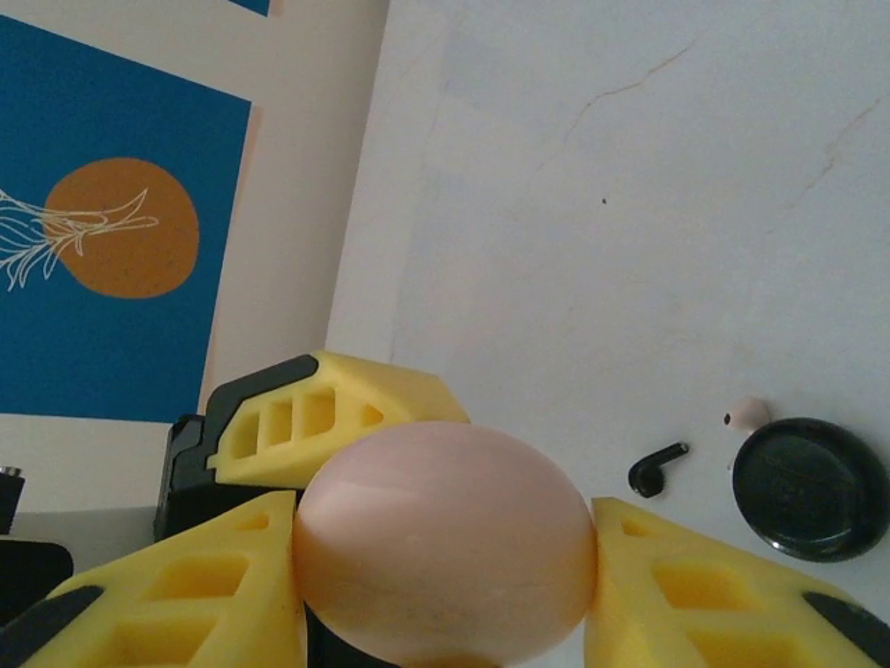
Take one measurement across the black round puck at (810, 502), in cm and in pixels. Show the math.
Real span ≈ 4.8 cm
Opposite edges: (810, 418), (810, 560)
Apparent span = 560 − 418 = 142 px
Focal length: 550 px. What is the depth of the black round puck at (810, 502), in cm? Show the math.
Depth = focal length × real span / apparent span = 550 × 4.8 / 142 = 18.6 cm
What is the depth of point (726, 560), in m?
0.07
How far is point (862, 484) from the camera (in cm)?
17.5
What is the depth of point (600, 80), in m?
0.33
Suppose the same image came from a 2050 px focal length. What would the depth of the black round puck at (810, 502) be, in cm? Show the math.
Depth = focal length × real span / apparent span = 2050 × 4.8 / 142 = 69.3 cm
